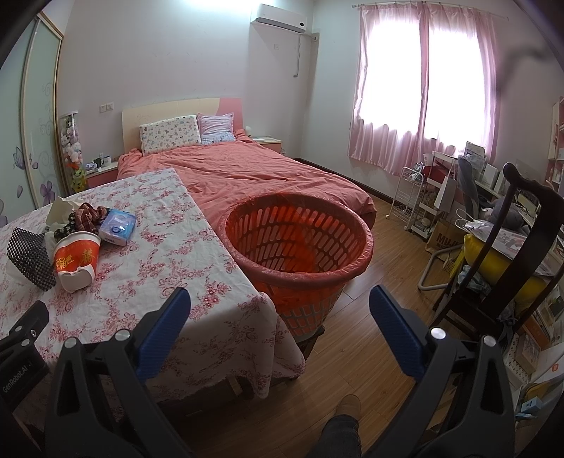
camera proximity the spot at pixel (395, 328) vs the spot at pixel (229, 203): The spot at pixel (395, 328)
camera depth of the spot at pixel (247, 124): 2730 millimetres
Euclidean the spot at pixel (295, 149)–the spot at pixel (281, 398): 3398 millimetres
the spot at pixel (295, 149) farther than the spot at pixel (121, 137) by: 1576 millimetres
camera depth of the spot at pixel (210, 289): 236 millimetres
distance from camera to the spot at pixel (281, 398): 683 millimetres
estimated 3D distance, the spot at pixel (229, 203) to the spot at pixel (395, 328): 925 millimetres
